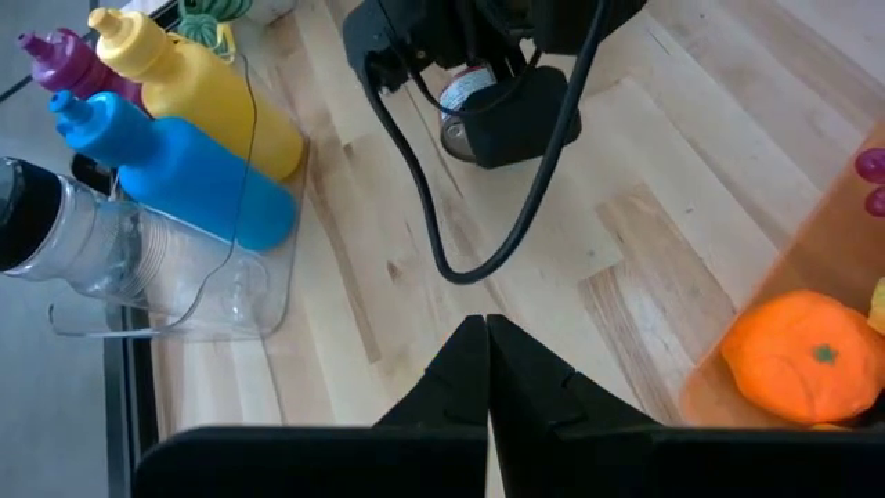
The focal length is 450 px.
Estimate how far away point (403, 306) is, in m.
0.379
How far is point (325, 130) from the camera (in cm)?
47.6
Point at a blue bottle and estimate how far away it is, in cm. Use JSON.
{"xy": [183, 174], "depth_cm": 33.4}
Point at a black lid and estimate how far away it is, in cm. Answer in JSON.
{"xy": [29, 184], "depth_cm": 25.4}
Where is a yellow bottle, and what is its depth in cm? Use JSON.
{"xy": [195, 90], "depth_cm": 35.4}
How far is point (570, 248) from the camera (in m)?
0.348
